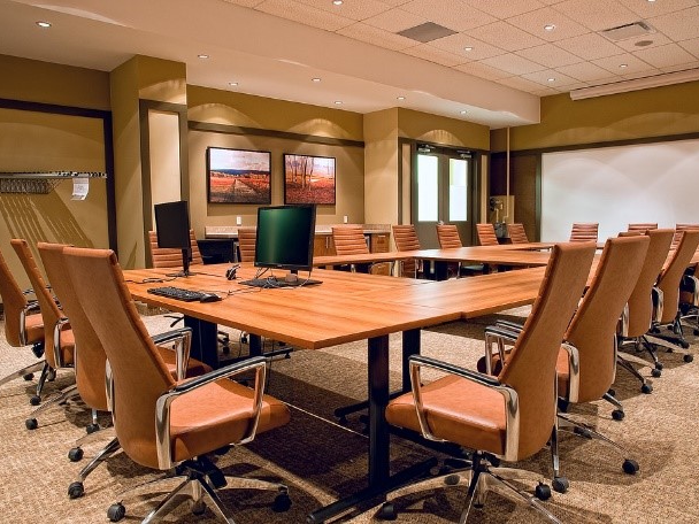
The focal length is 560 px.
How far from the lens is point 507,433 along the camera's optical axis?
1716 millimetres

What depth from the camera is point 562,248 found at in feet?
5.30

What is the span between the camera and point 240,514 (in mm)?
2165

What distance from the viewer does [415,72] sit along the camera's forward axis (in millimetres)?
8235

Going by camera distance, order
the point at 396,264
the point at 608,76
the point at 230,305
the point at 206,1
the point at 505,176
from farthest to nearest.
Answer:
the point at 505,176
the point at 608,76
the point at 396,264
the point at 206,1
the point at 230,305

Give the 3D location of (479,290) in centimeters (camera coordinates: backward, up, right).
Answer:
(-299, -15, 70)

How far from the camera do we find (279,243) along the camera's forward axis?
328 centimetres

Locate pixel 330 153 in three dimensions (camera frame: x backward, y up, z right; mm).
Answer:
(-9659, 1889, -329)

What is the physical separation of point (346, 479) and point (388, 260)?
11.7ft

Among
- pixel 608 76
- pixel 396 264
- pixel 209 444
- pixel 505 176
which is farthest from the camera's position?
pixel 505 176

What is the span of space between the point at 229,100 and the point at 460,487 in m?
7.13

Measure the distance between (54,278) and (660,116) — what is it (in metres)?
9.93

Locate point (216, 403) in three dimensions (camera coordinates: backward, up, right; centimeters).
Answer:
(-204, -52, -49)

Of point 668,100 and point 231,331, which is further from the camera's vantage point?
point 668,100

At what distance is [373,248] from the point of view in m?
9.38

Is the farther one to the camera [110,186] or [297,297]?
[110,186]

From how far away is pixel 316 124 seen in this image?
9.40m

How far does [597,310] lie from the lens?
2.18 meters

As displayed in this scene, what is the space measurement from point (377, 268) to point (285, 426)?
6064 mm

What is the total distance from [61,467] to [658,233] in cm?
327

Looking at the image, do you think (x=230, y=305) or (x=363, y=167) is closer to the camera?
(x=230, y=305)

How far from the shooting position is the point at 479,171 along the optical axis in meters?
11.4

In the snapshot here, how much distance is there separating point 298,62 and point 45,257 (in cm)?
497
